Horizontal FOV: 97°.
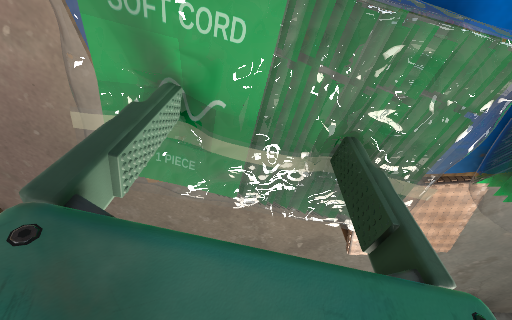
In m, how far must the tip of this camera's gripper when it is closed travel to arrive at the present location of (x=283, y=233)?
1.403

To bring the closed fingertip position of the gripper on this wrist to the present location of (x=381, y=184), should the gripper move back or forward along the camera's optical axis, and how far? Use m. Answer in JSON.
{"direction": "back", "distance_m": 0.036}

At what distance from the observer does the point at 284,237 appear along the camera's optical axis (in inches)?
57.91

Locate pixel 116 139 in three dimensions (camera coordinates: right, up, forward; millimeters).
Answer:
(-50, 7, 80)

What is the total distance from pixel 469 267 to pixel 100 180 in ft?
7.412

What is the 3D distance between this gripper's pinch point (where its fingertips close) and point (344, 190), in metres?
0.062

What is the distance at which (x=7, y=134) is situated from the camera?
1.099 metres

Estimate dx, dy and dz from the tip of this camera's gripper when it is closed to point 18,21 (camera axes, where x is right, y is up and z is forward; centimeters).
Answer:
(-85.0, 47.2, 65.8)

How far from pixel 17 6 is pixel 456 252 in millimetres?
2507

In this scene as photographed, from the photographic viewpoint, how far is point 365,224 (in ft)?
0.344

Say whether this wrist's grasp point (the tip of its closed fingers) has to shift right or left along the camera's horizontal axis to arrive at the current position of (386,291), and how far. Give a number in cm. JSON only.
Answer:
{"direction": "right", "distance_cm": 2.5}

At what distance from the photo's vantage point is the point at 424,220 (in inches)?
27.32

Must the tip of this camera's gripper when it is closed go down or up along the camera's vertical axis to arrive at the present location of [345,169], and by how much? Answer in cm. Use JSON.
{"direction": "down", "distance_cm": 2.7}

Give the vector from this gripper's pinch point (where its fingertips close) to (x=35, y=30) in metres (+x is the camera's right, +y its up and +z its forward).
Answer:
(-0.804, 0.448, 0.673)

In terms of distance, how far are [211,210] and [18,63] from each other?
3.490 feet

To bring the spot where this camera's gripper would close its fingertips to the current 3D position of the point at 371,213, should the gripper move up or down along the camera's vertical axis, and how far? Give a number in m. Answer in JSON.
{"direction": "down", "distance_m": 0.045}

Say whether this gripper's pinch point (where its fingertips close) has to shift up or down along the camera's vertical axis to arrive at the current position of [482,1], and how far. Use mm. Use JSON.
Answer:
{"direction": "up", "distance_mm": 75}

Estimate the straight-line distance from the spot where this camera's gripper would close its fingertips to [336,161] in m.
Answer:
0.053

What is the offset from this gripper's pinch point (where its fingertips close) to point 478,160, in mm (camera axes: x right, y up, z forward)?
(196, -22, 59)

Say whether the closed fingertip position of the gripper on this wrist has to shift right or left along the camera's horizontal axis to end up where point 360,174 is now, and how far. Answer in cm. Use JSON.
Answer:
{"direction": "right", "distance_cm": 5.1}
